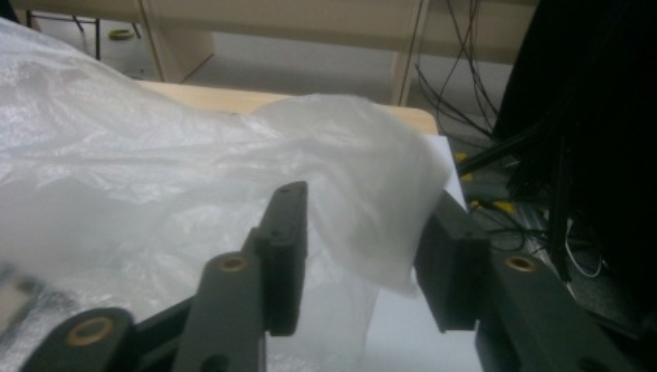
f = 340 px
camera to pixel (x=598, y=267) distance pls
Estimated at 1.05 m.

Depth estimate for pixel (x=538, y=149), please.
Approximately 1.11 m.

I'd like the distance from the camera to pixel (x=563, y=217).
About 1.06 m.

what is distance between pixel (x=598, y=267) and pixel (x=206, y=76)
About 1.98 m.

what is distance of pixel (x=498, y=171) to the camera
Pixel (x=498, y=171) sits about 1.37 m away.

